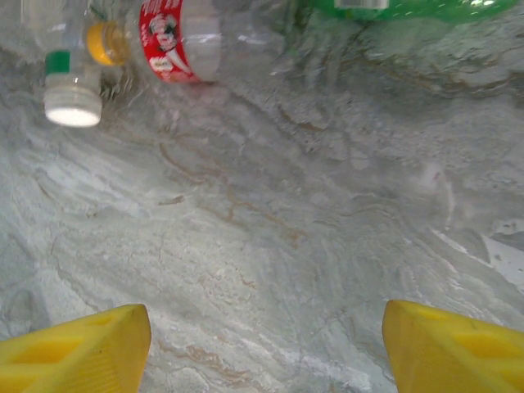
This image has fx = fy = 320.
Operator: What lateral offset separates the white cap seen at (71, 106) from the gripper's fingertips? Roughly is fine.
Robot: Left 6 in.
Operator: What forward advance puts the fingertips level with the red label seen at (159, 20)? Roughly is fine.
Robot: 6 in.
Operator: Is the gripper currently to the right of the red label seen at (159, 20), so that it must move left?
Robot: Yes.
Operator: What's the image-vertical offset of the red label seen at (159, 20) from the gripper's line in the wrist camera? Roughly is fine.
Robot: Up 3 in.
Operator: What is the depth gap between the gripper fingertips and the white cap seen at (71, 106), along the approach direction only? Roughly is fine.
Robot: 7 in.
